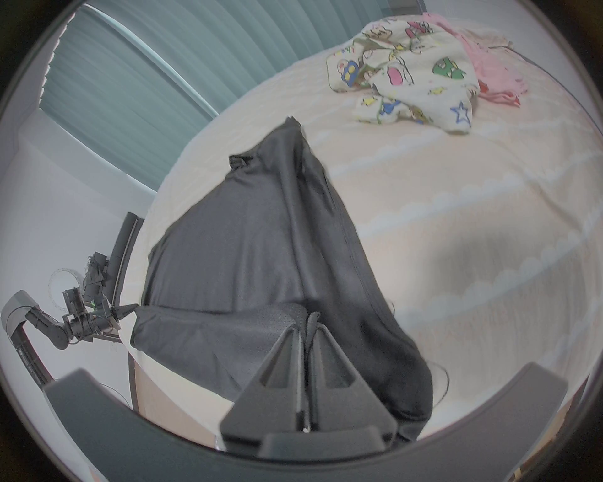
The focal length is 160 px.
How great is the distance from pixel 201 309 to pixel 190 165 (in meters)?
0.668

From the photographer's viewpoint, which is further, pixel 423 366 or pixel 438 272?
pixel 438 272

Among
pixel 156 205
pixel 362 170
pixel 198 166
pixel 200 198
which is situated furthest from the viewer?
pixel 156 205

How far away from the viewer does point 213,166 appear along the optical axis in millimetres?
384

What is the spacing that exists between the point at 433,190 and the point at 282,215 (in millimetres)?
149

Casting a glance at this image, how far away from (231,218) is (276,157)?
0.353 feet

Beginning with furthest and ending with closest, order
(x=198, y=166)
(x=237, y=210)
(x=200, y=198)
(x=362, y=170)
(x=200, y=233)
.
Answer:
(x=198, y=166) → (x=200, y=198) → (x=200, y=233) → (x=237, y=210) → (x=362, y=170)

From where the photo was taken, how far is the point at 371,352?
0.090m

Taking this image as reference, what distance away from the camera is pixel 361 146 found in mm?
169

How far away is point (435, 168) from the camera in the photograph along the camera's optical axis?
0.386ft

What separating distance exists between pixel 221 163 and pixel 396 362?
1.534 feet

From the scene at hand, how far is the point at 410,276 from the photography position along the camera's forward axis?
0.346 feet

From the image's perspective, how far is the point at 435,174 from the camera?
4.60 inches

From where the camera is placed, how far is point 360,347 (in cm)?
9.3

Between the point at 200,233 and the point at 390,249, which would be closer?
the point at 390,249

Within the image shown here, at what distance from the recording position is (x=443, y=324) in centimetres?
8.2

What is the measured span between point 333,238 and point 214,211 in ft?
0.730

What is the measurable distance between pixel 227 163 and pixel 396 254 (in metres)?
0.384

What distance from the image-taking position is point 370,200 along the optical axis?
0.466ft

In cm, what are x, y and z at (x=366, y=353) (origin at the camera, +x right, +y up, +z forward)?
(4.3, -7.4, 9.0)

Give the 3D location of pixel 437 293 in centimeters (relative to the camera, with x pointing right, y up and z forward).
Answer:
(9.6, -3.7, 9.1)

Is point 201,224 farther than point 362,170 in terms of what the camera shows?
Yes

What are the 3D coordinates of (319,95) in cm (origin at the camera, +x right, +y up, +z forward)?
(3.9, 31.4, 27.6)
